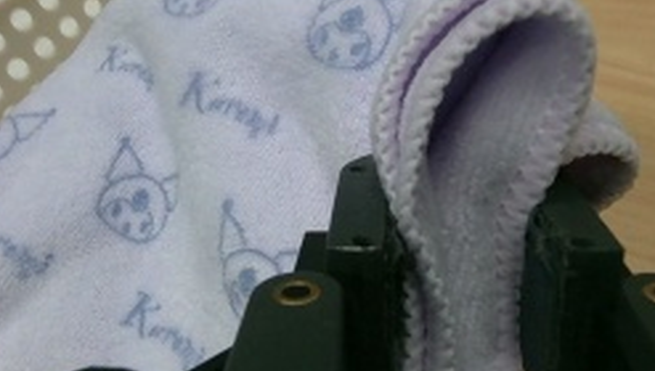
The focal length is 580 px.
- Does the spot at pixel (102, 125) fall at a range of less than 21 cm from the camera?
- Yes.
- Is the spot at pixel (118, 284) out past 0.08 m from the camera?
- Yes.
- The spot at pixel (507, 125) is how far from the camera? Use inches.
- 3.4 in.
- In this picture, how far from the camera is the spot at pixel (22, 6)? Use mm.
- 259 mm.
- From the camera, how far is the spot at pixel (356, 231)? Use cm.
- 7.8 cm.
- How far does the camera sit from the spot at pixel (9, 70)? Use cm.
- 26.4 cm.
